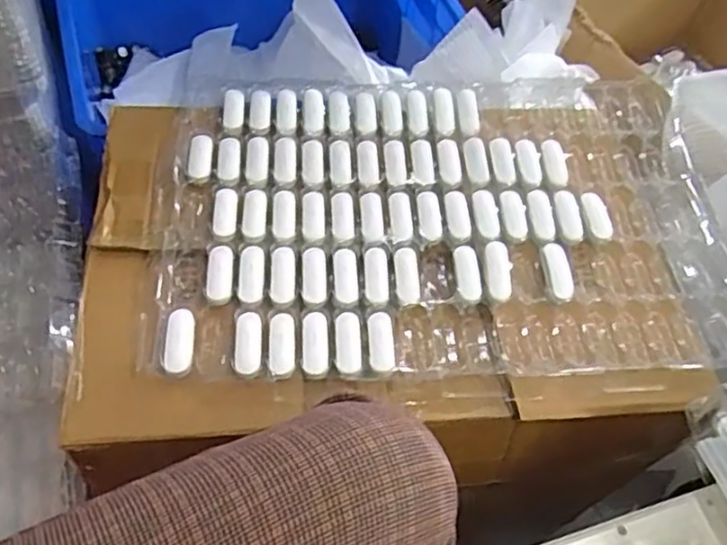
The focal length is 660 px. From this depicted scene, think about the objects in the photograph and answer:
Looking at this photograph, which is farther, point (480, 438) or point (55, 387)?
point (480, 438)

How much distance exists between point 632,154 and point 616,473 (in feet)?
1.208

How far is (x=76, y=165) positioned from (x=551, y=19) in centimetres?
65.4

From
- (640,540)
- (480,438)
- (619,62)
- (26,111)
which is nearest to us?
(640,540)

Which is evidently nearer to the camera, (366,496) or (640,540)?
(366,496)

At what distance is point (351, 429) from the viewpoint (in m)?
0.366

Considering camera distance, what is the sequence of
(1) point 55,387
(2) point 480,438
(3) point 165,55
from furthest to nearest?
(3) point 165,55, (2) point 480,438, (1) point 55,387

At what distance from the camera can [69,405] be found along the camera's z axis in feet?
1.851

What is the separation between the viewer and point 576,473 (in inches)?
27.45

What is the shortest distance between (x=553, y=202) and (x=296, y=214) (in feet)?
0.938

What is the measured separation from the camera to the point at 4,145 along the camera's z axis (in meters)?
0.802

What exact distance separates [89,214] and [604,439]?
58.4cm

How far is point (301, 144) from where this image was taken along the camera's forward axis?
74.3 cm

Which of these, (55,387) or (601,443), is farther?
(601,443)

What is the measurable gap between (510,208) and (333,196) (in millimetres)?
192

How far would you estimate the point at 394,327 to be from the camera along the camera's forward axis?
0.636 meters

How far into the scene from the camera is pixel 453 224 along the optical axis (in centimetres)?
70.0

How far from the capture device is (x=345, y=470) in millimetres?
350

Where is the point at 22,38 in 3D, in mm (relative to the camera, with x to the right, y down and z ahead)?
(-365, -251, 703)

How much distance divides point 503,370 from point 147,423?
1.051ft

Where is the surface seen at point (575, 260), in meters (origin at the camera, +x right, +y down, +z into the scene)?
(0.224, -0.013, 0.694)

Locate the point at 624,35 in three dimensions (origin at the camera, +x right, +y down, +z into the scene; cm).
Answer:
(49.2, -44.6, 123.5)

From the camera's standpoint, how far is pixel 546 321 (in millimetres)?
649
